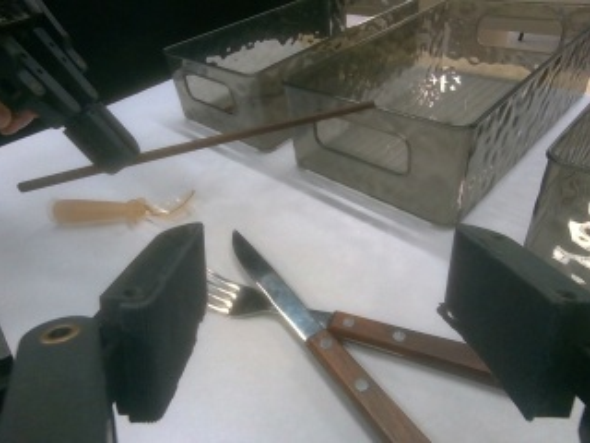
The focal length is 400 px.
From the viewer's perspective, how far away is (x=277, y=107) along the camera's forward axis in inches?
14.23

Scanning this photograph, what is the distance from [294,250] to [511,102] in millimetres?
167

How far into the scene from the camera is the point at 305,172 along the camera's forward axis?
0.347 meters

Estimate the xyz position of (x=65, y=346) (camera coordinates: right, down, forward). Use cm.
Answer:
(-3.4, 1.9, 5.9)

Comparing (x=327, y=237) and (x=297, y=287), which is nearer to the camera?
(x=297, y=287)

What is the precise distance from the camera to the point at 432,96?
423 millimetres

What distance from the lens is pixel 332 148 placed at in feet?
1.002

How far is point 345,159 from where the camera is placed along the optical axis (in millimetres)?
302

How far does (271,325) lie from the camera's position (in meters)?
0.229

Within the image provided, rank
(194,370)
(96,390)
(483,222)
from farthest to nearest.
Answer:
(483,222)
(194,370)
(96,390)

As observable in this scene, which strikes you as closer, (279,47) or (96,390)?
(96,390)

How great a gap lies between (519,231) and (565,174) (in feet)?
0.267

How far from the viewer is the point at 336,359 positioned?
19.6 centimetres

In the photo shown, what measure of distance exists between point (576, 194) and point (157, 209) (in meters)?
0.285

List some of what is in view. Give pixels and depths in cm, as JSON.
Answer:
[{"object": "wooden-handled steel knife", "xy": [312, 331], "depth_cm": 21.4}]

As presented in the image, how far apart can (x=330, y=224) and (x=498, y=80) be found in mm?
286

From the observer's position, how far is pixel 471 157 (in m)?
0.236

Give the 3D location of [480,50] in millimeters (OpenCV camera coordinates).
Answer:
(203, -187, 440)
